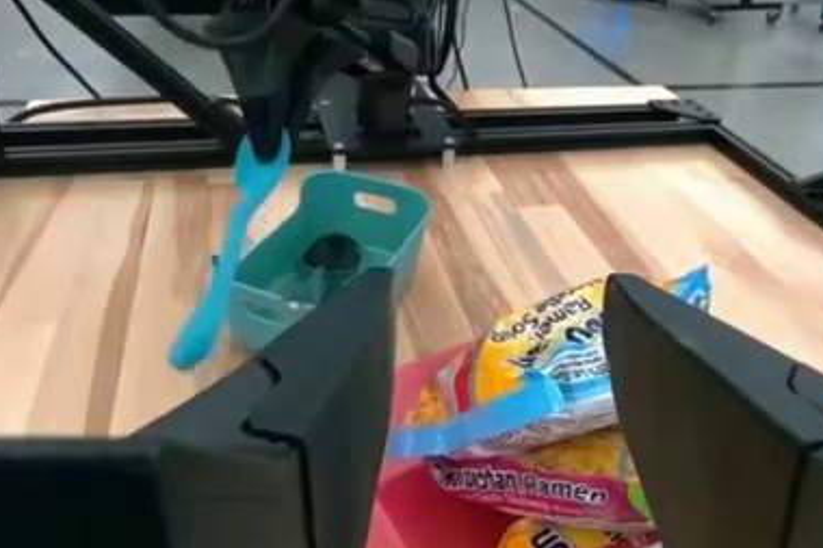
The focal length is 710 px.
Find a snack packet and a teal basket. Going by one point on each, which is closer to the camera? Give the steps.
Snack packet: pixel (516, 397), depth: about 27.1 cm
Teal basket: pixel (367, 209), depth: about 53.3 cm
Depths: 27.1 < 53.3
Answer: snack packet
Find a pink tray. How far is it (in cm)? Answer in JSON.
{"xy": [434, 531], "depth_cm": 33.8}
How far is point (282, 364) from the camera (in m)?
0.073
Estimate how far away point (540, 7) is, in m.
4.599
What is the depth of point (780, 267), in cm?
57.8
